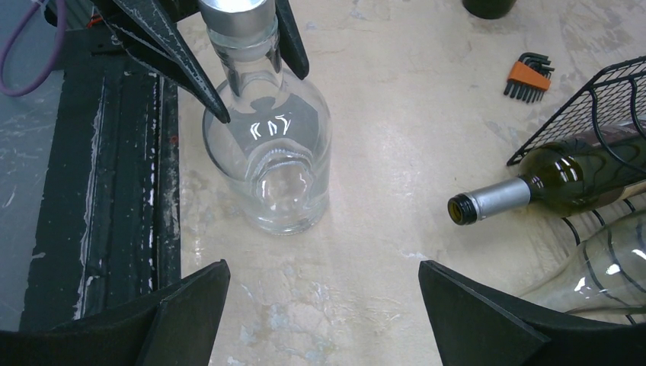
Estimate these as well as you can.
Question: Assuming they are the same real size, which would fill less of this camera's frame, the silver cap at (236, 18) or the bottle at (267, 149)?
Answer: The bottle.

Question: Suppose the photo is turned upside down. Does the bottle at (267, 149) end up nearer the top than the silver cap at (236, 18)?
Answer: Yes.

